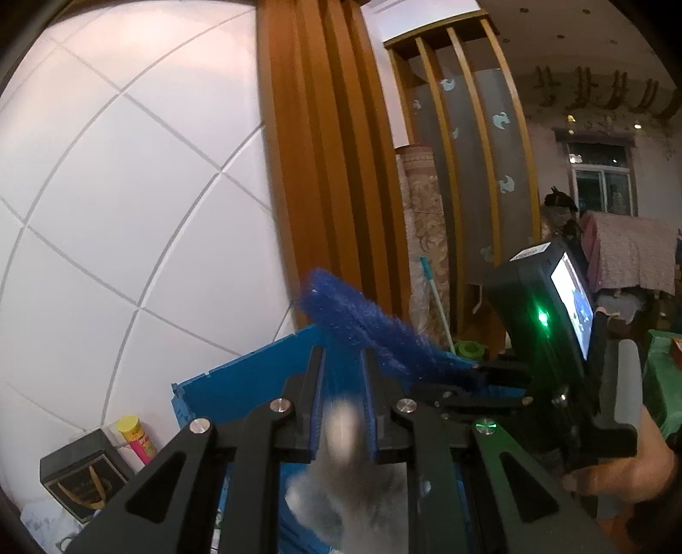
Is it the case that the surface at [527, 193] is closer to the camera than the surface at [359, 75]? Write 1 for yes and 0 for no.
0
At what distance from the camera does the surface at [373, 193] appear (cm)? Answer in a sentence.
It's roughly 83.7 centimeters from the lens.
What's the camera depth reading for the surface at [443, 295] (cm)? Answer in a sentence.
It's 120.7 centimeters away.
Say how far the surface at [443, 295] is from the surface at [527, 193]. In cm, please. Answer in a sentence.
It's about 68.0 centimeters.
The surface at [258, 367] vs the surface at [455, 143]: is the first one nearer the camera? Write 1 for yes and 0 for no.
1
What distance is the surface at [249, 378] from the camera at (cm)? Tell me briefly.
Approximately 54.7 centimeters.
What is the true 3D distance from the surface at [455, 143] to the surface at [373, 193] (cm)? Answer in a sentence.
I get 74.0 centimeters.
